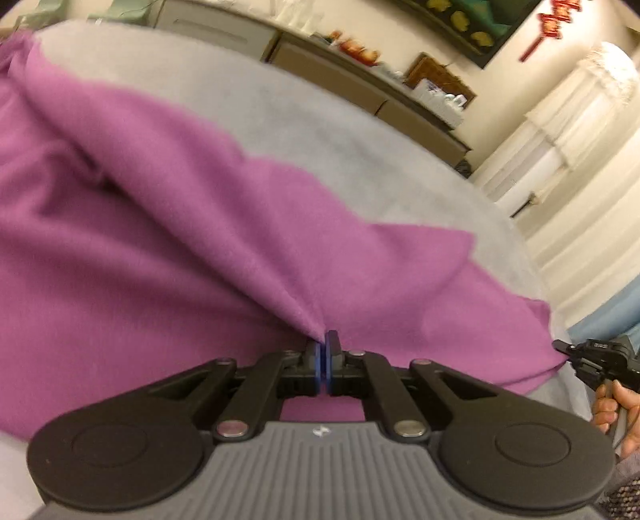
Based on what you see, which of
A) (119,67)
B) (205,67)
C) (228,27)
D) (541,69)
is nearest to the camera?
(119,67)

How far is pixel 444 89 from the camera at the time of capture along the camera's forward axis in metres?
1.37

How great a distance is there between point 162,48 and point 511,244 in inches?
29.40

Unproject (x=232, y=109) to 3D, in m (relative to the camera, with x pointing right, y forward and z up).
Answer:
(-0.101, 0.283, 0.180)

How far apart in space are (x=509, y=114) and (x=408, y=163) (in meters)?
1.71

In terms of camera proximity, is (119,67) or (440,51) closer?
(119,67)

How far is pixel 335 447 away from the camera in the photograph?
0.184 ft

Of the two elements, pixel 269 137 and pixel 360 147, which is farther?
pixel 360 147

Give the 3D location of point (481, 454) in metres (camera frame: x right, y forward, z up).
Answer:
(0.034, 0.049, -0.039)

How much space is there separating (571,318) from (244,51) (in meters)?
2.13

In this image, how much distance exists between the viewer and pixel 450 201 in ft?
1.57

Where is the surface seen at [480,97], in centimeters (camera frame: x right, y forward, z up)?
(96.6, 142.2, 108.4)

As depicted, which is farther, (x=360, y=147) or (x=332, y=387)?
(x=360, y=147)

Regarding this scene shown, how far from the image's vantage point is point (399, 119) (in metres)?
1.25

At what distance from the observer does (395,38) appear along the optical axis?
119.9 centimetres

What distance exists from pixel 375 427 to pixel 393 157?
45.3 cm

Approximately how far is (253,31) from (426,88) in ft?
2.72

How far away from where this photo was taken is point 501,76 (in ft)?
4.23

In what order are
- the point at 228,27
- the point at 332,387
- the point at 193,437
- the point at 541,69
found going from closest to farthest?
the point at 193,437, the point at 332,387, the point at 228,27, the point at 541,69

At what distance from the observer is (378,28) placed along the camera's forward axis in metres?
1.16

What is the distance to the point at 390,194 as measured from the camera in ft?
1.19

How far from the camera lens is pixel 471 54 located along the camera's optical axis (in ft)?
3.83

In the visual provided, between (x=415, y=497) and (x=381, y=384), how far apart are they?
0.04 meters
